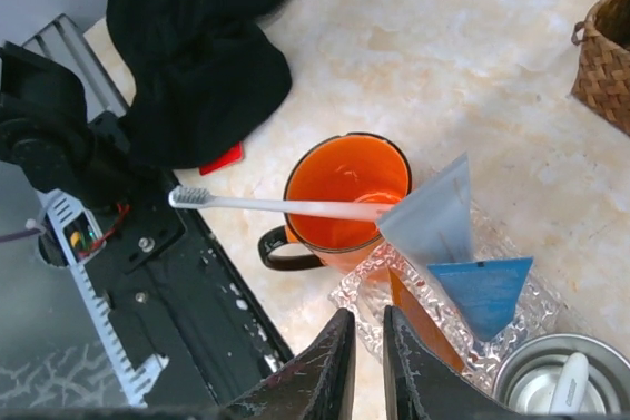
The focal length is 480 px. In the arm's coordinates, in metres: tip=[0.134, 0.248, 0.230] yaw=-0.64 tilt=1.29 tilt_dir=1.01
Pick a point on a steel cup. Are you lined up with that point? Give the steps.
Steel cup: at (622, 378)
Where the gripper would land if it went straight down: (449, 396)
Offset right in the image ≈ 0.098 m
Offset up in the image ≈ -0.003 m
Image right, in the arm's axes = (cos(yaw), sin(yaw)) = (cos(-0.64), sin(-0.64)) = (0.802, -0.597)
Image up, in the arm's axes = (-sin(yaw), cos(yaw)) = (0.597, 0.802)
Move = offset right × image right + offset up × image up = 0.098 × (0.802, -0.597) + (-0.003) × (0.597, 0.802) = (0.077, -0.061) m
Goal = tip + move = (0.134, 0.248) + (0.077, -0.061) = (0.211, 0.187) m
Distance to move = √(0.077² + (-0.061)²) = 0.098 m
Lined up (within 0.02 m)? 0.098 ≥ 0.02, so no
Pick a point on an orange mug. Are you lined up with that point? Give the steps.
Orange mug: at (344, 179)
Where the gripper would land if it went straight down: (449, 396)
Offset right in the image ≈ -0.064 m
Offset up in the image ≈ 0.152 m
Image right, in the arm's axes = (cos(yaw), sin(yaw)) = (cos(-0.64), sin(-0.64)) = (0.802, -0.597)
Image up, in the arm's axes = (-sin(yaw), cos(yaw)) = (0.597, 0.802)
Move = offset right × image right + offset up × image up = -0.064 × (0.802, -0.597) + 0.152 × (0.597, 0.802) = (0.039, 0.160) m
Goal = tip + move = (0.134, 0.248) + (0.039, 0.160) = (0.173, 0.408) m
Distance to move = √(0.039² + 0.160²) = 0.165 m
Lined up (within 0.02 m)? 0.165 ≥ 0.02, so no
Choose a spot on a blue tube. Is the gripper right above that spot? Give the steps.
Blue tube: at (483, 291)
Where the gripper would land if it went straight down: (449, 396)
Offset right in the image ≈ 0.034 m
Offset up in the image ≈ 0.034 m
Image right, in the arm's axes = (cos(yaw), sin(yaw)) = (cos(-0.64), sin(-0.64)) = (0.802, -0.597)
Image up, in the arm's axes = (-sin(yaw), cos(yaw)) = (0.597, 0.802)
Move = offset right × image right + offset up × image up = 0.034 × (0.802, -0.597) + 0.034 × (0.597, 0.802) = (0.048, 0.007) m
Goal = tip + move = (0.134, 0.248) + (0.048, 0.007) = (0.182, 0.255) m
Distance to move = √(0.048² + 0.007²) = 0.049 m
Lined up (within 0.02 m)? 0.049 ≥ 0.02, so no
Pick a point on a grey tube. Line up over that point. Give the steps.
Grey tube: at (433, 218)
Where the gripper would land if it went straight down: (449, 396)
Offset right in the image ≈ 0.014 m, after correcting for the viewing angle (in raw pixels, the point is left of the landing spot)
Offset up in the image ≈ 0.062 m
Image right, in the arm's axes = (cos(yaw), sin(yaw)) = (cos(-0.64), sin(-0.64)) = (0.802, -0.597)
Image up, in the arm's axes = (-sin(yaw), cos(yaw)) = (0.597, 0.802)
Move = offset right × image right + offset up × image up = 0.014 × (0.802, -0.597) + 0.062 × (0.597, 0.802) = (0.048, 0.041) m
Goal = tip + move = (0.134, 0.248) + (0.048, 0.041) = (0.182, 0.289) m
Distance to move = √(0.048² + 0.041²) = 0.063 m
Lined up before moving (within 0.02 m)? 0.063 ≥ 0.02, so no
